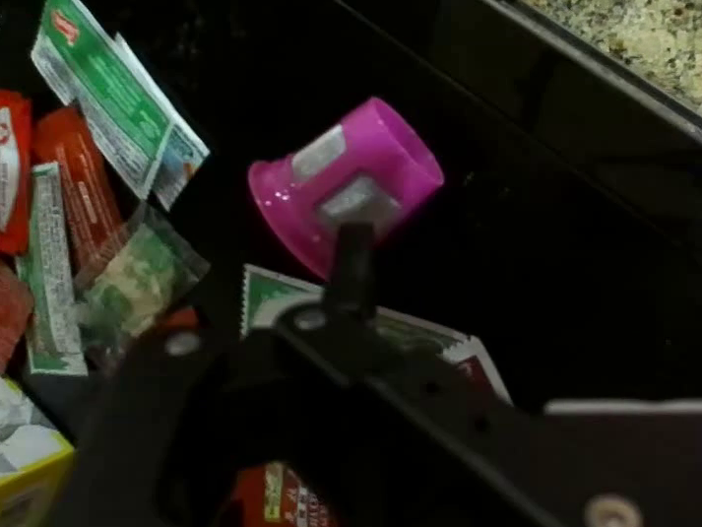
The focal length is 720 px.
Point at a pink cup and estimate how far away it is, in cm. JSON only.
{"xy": [362, 175], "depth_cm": 21.4}
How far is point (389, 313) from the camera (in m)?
0.252
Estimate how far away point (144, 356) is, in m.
0.105
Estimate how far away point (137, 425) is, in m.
0.091
